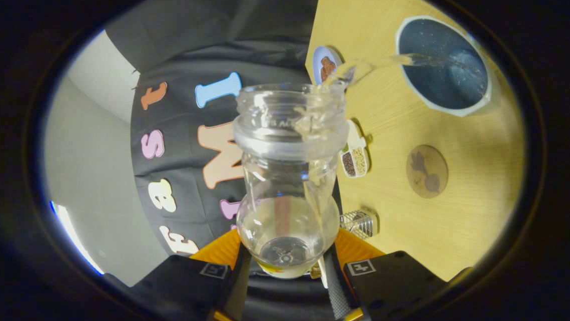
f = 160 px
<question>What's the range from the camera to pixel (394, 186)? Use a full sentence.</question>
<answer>From the viewpoint of this photo, pixel (394, 186) is 25.6 centimetres away.</answer>
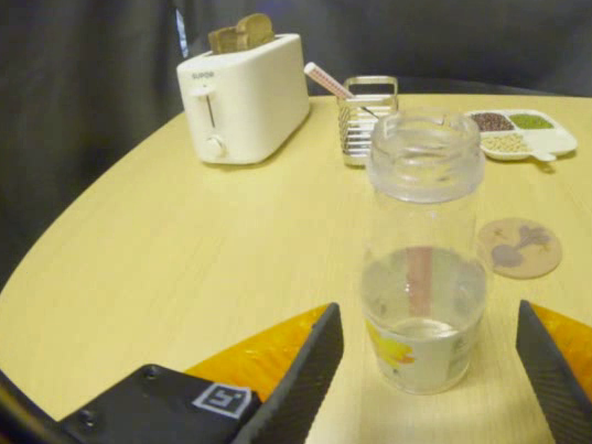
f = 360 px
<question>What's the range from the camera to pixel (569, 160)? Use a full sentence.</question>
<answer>From the viewpoint of this photo, pixel (569, 160) is 37.0 centimetres away.</answer>
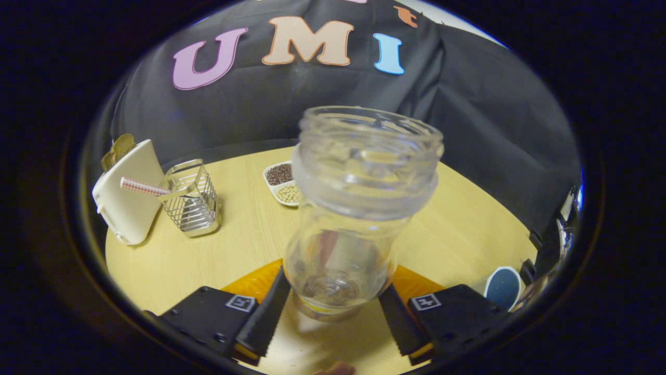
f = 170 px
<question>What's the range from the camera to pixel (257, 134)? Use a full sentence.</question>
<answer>From the viewpoint of this photo, pixel (257, 134) is 53.9 centimetres away.</answer>
